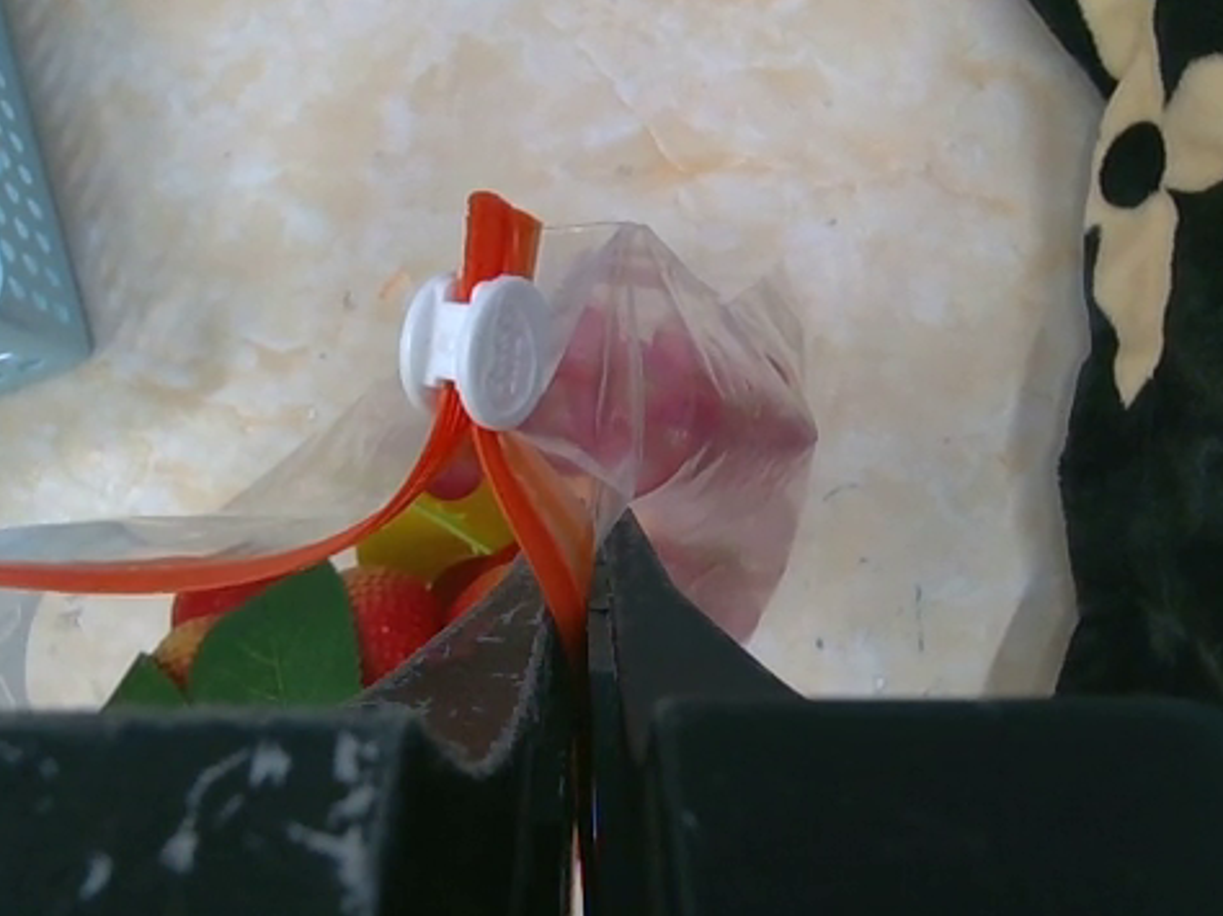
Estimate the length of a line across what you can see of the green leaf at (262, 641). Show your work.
True span ≈ 3.4 cm
Opposite edges: (200, 648), (354, 631)
Span in pixels = √((354 - 200)² + (648 - 631)²) = 155 px
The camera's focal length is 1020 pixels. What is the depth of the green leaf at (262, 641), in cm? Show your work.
Distance from the camera = focal length × true span / span in pixels = 1020 × 3.4 / 155 = 22.4 cm
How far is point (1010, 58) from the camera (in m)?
0.422
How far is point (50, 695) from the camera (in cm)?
37.8
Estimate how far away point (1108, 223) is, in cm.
36.2
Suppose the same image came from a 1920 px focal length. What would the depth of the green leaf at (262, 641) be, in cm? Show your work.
Distance from the camera = focal length × true span / span in pixels = 1920 × 3.4 / 155 = 42.1 cm
